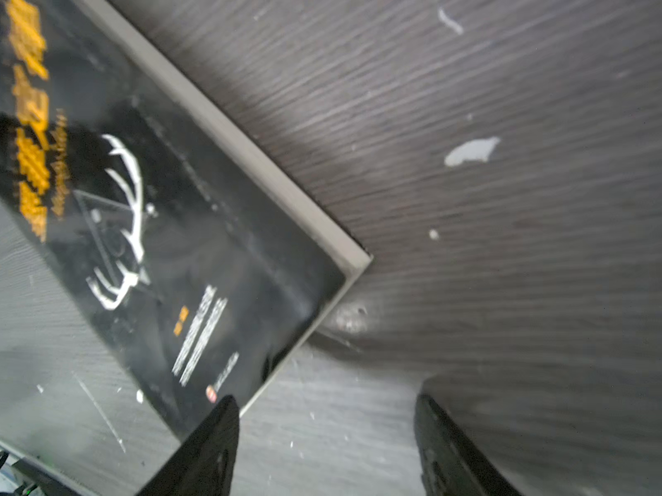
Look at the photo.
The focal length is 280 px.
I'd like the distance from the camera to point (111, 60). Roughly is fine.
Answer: 0.10m
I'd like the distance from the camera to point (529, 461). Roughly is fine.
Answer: 0.08m
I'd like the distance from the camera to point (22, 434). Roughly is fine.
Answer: 0.35m
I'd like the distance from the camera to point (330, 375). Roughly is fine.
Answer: 0.11m
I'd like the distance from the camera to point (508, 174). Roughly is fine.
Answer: 0.07m
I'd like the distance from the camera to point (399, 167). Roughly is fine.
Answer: 0.08m
